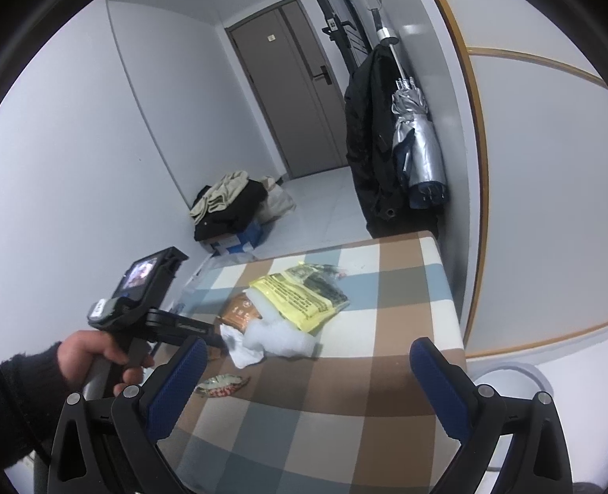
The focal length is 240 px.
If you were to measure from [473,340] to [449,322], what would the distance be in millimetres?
279

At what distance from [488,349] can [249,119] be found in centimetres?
252.3

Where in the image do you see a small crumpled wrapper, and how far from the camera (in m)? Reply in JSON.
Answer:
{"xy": [221, 386], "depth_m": 0.236}

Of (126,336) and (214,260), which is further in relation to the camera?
(214,260)

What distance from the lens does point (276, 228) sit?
1.652 meters

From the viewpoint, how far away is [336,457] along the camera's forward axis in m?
0.141

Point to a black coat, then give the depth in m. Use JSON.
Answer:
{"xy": [371, 153], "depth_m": 0.416}

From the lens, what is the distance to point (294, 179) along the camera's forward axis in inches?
102.42

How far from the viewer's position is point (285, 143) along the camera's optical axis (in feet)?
7.983

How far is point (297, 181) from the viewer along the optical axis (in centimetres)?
249.4

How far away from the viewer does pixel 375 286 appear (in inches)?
11.47

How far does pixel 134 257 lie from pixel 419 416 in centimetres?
127.4

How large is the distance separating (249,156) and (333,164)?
875 millimetres

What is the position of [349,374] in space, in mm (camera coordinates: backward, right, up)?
(-208, 43, -122)

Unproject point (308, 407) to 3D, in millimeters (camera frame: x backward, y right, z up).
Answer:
(-192, 3, -150)

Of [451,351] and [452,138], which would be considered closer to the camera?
[451,351]

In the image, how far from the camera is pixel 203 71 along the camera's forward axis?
1557mm

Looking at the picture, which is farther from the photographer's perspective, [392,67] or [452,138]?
[392,67]

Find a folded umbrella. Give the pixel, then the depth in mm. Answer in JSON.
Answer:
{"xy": [417, 144], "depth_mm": 322}

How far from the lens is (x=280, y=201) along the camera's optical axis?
1.709 metres
